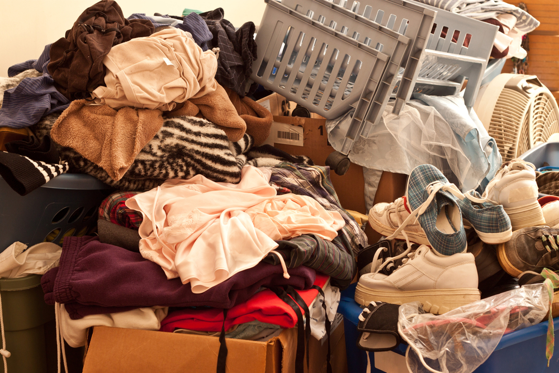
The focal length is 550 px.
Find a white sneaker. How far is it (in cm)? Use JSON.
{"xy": [424, 282], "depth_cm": 122.9}
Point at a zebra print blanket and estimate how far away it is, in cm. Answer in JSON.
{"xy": [178, 154], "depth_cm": 131.8}
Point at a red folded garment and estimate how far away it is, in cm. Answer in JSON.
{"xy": [242, 312], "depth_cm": 111.7}
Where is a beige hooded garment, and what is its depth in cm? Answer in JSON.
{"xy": [157, 71], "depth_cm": 129.7}
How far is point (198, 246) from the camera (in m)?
1.167
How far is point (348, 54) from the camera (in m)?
1.491
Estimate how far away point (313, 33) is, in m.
1.536
